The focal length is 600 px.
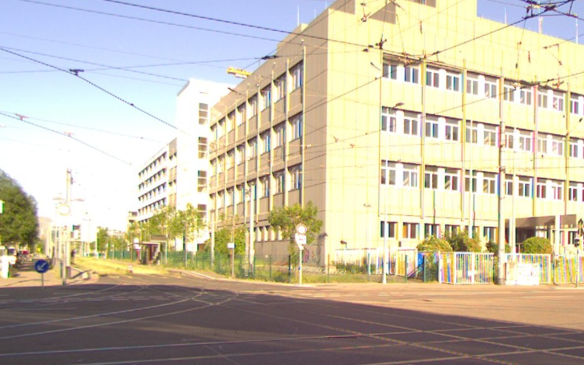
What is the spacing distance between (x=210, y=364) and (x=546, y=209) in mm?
59503

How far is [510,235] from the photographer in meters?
49.9

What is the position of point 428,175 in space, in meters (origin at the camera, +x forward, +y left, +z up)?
(56.40, -12.93, 0.68)

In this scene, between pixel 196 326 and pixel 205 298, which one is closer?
pixel 196 326

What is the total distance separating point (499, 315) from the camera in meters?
15.9

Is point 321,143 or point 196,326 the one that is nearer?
point 196,326

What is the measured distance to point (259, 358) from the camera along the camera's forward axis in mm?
9459

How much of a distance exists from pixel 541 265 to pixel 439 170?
15.7m

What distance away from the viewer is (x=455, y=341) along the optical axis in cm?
1108

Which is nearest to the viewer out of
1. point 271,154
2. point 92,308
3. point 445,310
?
point 445,310

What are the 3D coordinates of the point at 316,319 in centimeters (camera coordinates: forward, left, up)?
(1536, -63, -339)

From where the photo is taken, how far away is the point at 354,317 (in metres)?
15.8

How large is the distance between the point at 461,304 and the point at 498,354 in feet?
35.5

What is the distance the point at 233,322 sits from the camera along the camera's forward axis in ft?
48.6

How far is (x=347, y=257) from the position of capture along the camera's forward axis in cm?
5197

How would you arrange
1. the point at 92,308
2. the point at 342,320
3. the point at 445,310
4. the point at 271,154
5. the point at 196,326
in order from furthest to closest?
1. the point at 271,154
2. the point at 92,308
3. the point at 445,310
4. the point at 342,320
5. the point at 196,326

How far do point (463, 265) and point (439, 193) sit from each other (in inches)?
617

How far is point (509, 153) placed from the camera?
6019cm

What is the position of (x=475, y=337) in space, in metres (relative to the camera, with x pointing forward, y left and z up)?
(11.55, -3.69, -2.97)

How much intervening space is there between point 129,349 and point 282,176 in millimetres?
49838

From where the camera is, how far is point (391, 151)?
54.7 m

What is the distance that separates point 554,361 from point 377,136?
152ft

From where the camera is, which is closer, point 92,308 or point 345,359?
point 345,359
